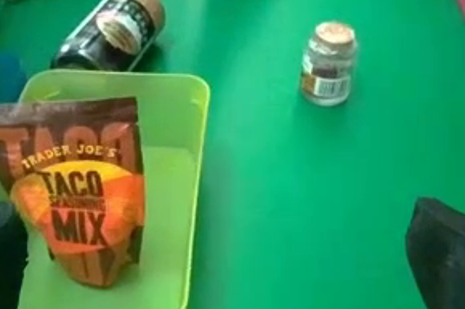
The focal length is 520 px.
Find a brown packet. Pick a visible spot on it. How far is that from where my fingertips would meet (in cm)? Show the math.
Where the fingertips would meet: at (216, 229), depth: about 11.0 cm
Brown packet: at (64, 146), depth: about 26.1 cm
Ahead = object depth - fingertip depth = 26.1 - 11.0 = 15.1 cm
Right of the fingertips: about -6.2 cm
Down from the fingertips: about -1.5 cm
Straight-line distance = sqrt(ahead^2 + right^2 + down^2) = sqrt(15.1^2 + (-6.2)^2 + (-1.5)^2) = 16.4 cm
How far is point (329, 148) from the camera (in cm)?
39.6
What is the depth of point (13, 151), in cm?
26.4
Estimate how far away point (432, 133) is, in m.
0.402
